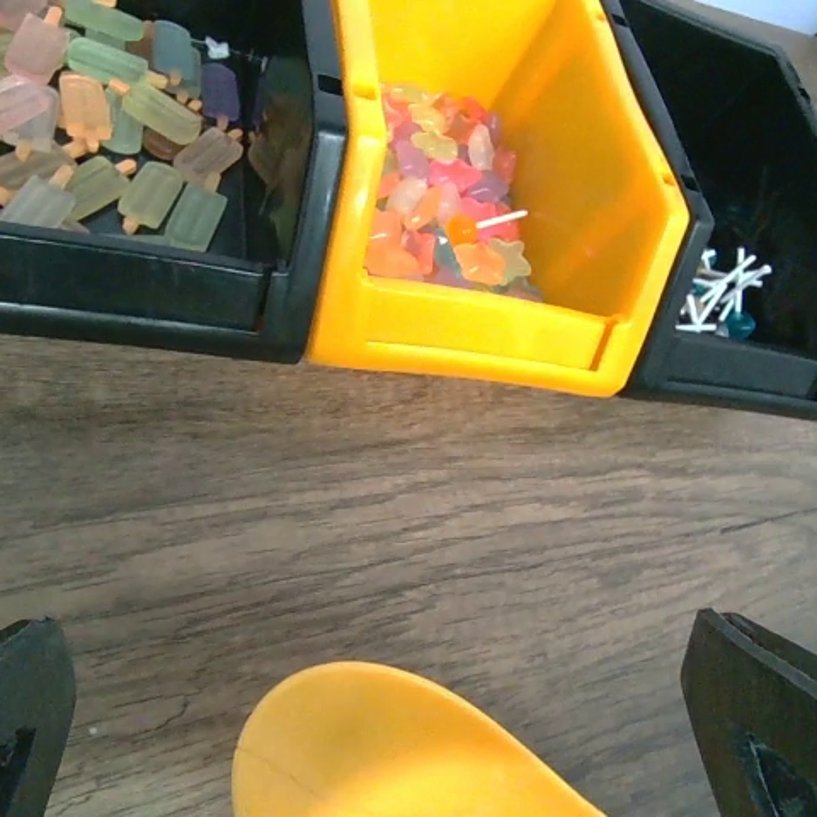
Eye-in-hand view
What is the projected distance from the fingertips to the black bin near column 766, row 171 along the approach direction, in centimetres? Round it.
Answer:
27 cm
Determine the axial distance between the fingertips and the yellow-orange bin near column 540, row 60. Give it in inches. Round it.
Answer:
10 in
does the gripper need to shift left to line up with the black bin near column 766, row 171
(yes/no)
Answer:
no
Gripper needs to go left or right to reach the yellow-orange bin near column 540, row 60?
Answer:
right
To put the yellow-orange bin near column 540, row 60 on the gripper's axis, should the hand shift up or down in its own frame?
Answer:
up
